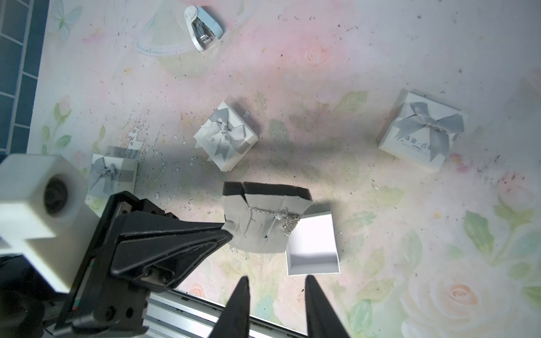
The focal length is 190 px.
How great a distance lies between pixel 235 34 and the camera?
341 mm

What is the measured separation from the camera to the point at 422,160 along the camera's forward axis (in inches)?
9.53

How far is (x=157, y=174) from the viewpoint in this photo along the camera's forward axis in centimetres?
36.7

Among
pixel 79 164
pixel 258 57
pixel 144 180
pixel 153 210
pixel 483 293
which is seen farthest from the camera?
pixel 79 164

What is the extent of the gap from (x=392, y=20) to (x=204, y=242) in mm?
369

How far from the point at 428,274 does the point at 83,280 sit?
35.7 centimetres

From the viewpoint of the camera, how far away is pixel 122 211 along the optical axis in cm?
15.4

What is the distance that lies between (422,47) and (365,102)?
10.0 centimetres

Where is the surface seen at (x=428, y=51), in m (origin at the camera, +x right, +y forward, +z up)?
(0.216, 0.264, 0.161)

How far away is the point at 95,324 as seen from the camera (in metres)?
0.114

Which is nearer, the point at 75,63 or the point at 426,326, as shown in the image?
the point at 426,326

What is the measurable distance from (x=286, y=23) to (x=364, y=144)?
22.7cm

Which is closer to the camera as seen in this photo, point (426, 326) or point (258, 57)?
point (426, 326)

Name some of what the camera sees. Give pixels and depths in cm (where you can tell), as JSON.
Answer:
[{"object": "necklace", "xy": [278, 215]}, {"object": "open box", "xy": [313, 252], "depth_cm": 28.6}, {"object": "desk", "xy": [380, 59], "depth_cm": 27.9}]

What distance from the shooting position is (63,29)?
0.462m

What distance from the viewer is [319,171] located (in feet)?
0.952

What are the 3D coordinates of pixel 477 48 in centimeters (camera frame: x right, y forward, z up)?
(26.9, 25.0, 15.6)

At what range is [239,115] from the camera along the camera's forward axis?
1.079ft
